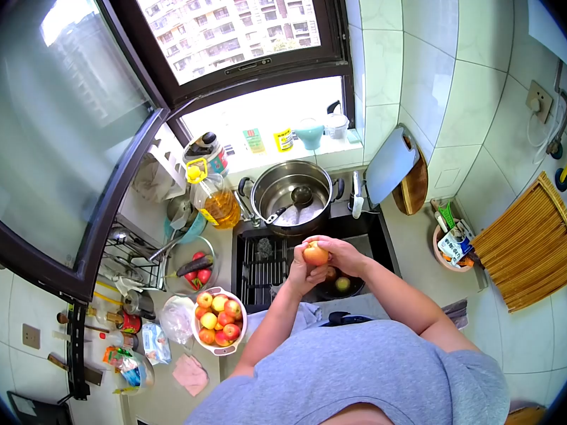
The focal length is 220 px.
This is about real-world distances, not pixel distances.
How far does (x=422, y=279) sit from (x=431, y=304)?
479 mm

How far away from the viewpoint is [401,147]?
699mm

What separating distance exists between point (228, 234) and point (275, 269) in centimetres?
26.3

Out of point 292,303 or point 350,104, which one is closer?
point 292,303

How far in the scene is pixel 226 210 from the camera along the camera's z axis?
948mm

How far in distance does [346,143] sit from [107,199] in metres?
0.906

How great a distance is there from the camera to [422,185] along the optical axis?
25.15 inches

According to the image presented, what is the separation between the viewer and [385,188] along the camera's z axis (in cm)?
78.0

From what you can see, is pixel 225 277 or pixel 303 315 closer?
pixel 303 315

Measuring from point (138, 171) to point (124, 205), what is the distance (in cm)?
15.3

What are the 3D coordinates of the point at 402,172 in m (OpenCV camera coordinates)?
(0.429, -0.144, 0.695)

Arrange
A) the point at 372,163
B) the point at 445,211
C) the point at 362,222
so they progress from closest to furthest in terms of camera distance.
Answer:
the point at 445,211 < the point at 372,163 < the point at 362,222

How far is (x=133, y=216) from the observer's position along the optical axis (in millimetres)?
787

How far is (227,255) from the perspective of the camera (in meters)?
0.905

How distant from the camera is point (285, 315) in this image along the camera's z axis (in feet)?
1.506

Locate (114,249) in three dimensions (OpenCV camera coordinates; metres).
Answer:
(-0.888, 0.200, 0.875)

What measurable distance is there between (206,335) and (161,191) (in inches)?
22.83

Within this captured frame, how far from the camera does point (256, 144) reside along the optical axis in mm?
868

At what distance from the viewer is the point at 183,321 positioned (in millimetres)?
682

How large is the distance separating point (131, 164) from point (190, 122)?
1.394 ft

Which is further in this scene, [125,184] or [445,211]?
[445,211]

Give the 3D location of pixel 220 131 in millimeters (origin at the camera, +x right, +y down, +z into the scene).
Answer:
(-261, -339, 842)

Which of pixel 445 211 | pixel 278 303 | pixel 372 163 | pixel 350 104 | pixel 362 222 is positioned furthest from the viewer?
pixel 362 222
